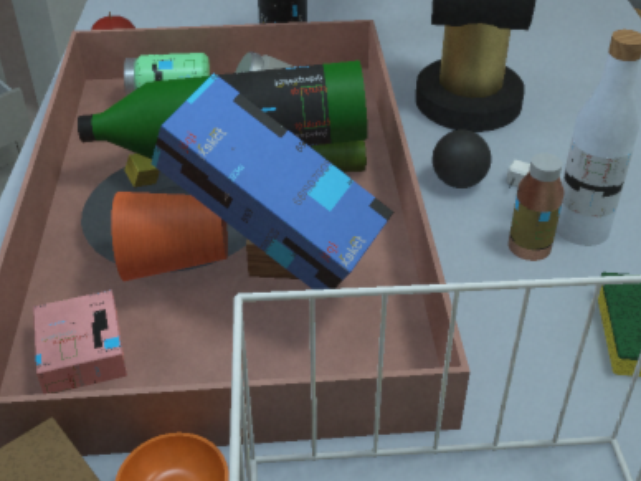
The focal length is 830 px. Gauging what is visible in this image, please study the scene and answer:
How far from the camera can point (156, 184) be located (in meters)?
0.95

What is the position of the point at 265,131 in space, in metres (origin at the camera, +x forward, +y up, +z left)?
(0.733, 0.097, 0.049)

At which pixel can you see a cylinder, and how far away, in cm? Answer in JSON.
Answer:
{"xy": [344, 156], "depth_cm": 95.0}

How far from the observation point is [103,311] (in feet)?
2.53

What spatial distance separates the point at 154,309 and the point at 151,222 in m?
0.10

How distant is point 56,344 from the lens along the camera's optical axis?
0.74m

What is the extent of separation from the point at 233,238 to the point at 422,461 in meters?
0.31

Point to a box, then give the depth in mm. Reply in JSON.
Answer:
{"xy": [78, 342], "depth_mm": 743}

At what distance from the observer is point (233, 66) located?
44.70 inches

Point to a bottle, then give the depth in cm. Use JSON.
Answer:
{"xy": [537, 209], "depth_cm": 82.2}

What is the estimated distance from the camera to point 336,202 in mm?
728

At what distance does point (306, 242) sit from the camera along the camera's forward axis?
2.335 feet

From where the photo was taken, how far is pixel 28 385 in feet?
2.45

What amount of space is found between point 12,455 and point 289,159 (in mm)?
320

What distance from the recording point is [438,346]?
76.1cm

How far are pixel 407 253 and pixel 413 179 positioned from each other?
8.0 cm

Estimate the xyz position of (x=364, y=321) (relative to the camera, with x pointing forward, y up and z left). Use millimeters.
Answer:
(802, -76, -41)

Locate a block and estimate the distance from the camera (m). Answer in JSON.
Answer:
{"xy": [141, 171], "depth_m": 0.914}
